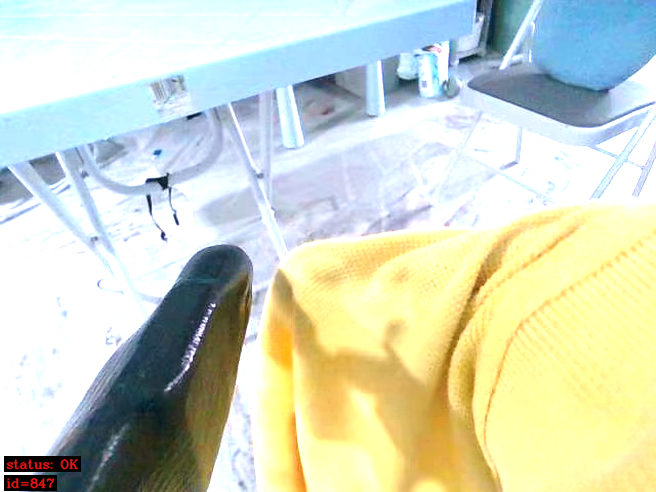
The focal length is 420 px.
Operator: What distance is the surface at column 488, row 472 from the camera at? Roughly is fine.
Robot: around 8 cm
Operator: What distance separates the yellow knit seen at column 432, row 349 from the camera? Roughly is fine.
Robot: around 9 cm
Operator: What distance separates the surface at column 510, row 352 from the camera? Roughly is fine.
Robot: around 7 cm
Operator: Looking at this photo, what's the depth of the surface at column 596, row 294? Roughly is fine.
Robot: around 6 cm
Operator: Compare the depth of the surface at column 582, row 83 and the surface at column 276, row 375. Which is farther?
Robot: the surface at column 582, row 83
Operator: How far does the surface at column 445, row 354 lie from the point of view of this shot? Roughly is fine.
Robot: around 8 cm
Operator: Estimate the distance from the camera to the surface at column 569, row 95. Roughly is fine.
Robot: around 97 cm
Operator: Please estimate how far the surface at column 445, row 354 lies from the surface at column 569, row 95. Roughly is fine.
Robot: around 109 cm
